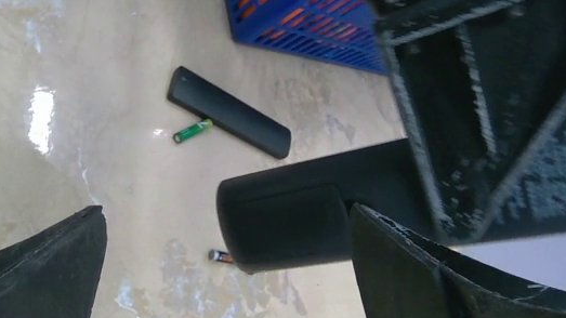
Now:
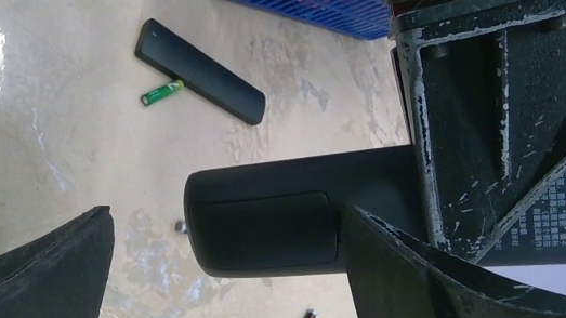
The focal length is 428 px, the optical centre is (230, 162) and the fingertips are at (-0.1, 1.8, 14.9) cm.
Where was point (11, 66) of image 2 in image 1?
[60, 112]
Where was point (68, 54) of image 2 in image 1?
[108, 100]
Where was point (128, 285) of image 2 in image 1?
[164, 309]
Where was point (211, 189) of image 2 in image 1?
[238, 192]
